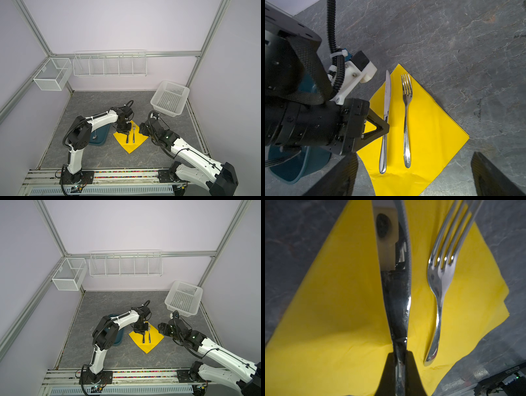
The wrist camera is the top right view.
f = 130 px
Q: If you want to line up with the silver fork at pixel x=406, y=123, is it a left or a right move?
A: Easy: left.
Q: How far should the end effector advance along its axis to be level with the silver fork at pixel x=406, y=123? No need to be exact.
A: 14 cm in the pointing direction.
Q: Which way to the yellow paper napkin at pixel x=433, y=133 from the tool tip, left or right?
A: I'm going with right.
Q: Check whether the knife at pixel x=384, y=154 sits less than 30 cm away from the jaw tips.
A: yes
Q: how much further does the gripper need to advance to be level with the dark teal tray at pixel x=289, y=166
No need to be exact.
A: 15 cm more.
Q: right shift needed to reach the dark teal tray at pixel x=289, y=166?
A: no
